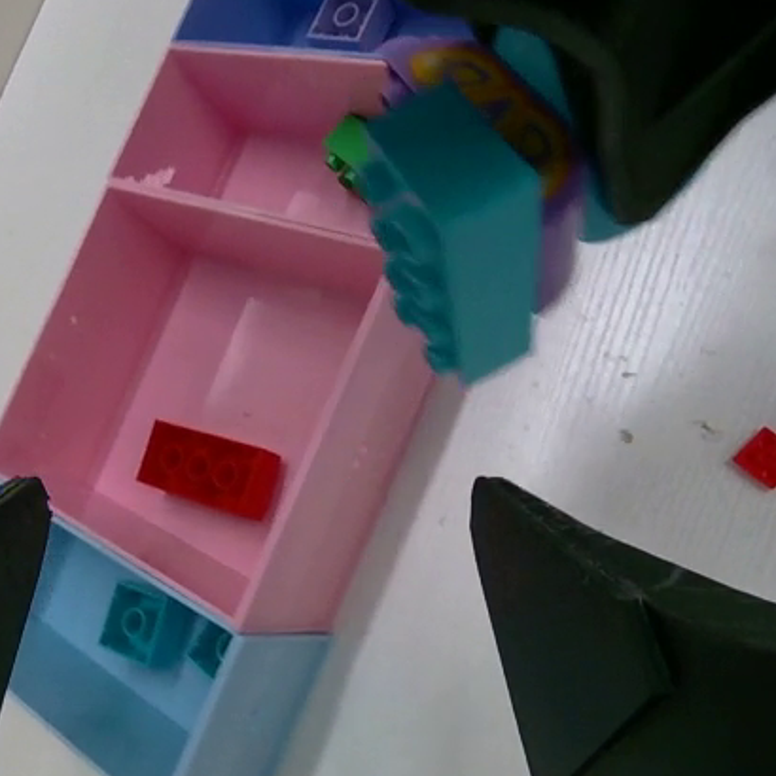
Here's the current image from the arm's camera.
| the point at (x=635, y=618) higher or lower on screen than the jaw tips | Lower |
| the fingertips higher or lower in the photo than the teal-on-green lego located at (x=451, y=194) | Lower |
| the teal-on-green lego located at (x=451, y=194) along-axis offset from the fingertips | 1.3 in |
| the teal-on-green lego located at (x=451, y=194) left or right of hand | Right |
